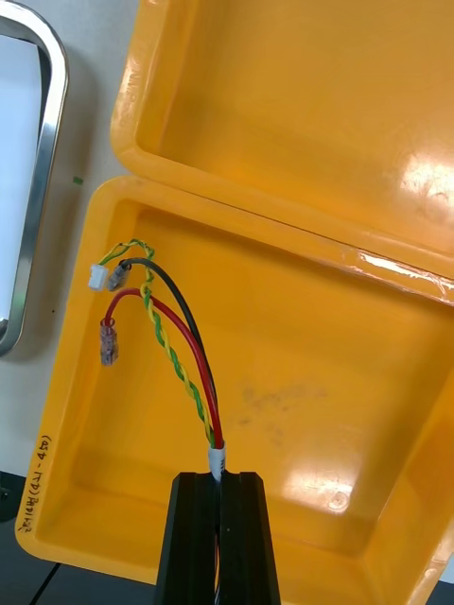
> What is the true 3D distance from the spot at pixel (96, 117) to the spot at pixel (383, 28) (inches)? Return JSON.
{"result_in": 8.7}
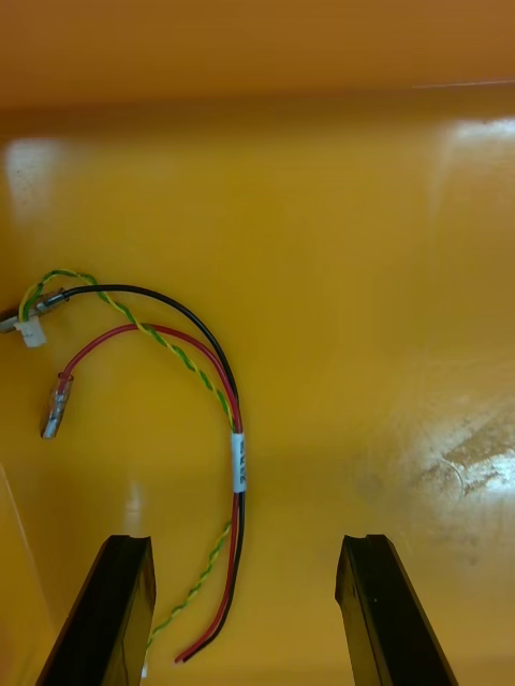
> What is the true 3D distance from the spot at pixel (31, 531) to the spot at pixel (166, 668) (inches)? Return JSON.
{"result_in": 3.6}
